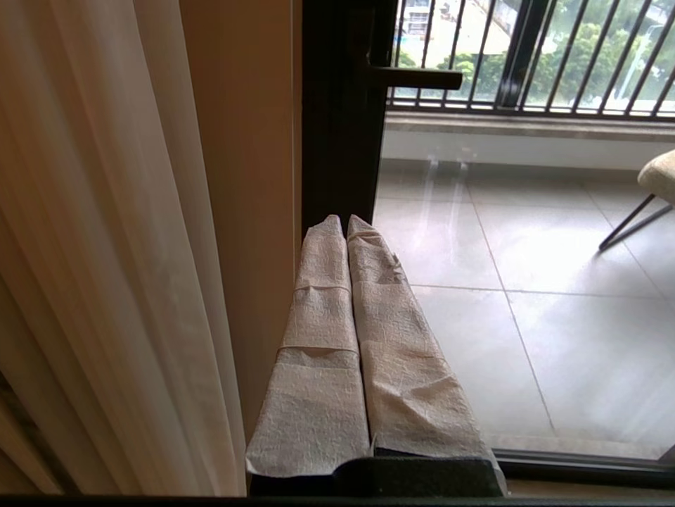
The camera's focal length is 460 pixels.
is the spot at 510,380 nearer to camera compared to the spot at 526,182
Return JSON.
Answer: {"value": true}
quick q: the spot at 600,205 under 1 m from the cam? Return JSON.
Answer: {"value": false}
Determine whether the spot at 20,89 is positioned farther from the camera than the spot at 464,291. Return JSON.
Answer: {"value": false}
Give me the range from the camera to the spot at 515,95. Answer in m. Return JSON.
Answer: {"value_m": 2.10}
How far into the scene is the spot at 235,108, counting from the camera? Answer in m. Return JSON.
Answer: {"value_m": 0.48}
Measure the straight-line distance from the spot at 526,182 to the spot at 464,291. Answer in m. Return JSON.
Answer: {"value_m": 0.75}
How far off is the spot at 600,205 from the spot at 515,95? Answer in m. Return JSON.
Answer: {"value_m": 0.60}
